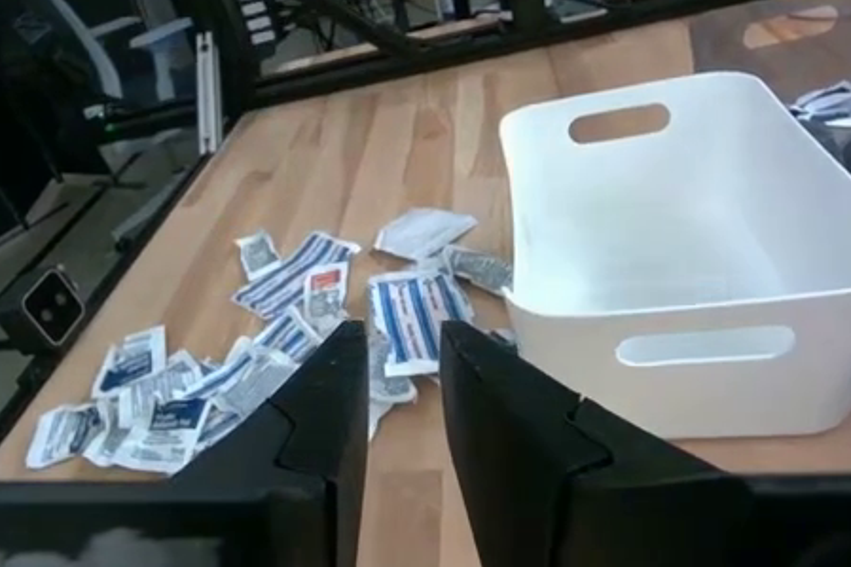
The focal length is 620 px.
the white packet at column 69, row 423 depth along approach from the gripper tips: 8 in
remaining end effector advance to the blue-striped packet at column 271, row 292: 12 in
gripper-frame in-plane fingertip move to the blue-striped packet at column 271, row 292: left by 3 in; down by 5 in
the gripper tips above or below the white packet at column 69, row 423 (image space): above
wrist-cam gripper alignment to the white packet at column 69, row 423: left by 7 in; down by 7 in
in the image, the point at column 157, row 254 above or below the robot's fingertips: above
